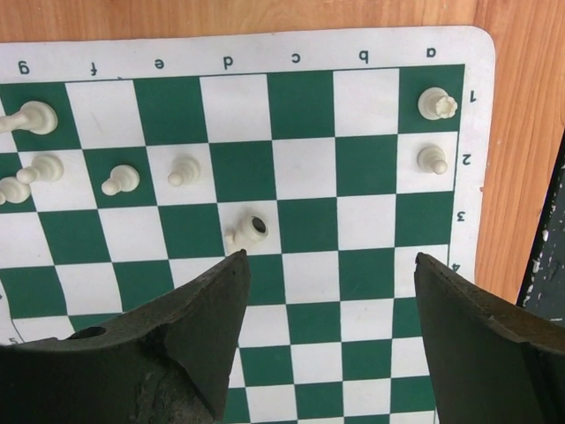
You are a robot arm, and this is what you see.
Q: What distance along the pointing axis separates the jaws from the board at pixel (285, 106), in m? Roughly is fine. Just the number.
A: 0.11
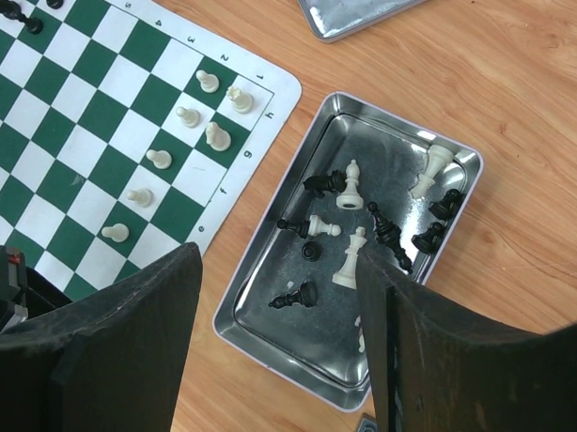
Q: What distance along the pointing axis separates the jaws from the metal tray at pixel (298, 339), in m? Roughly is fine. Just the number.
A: 0.04
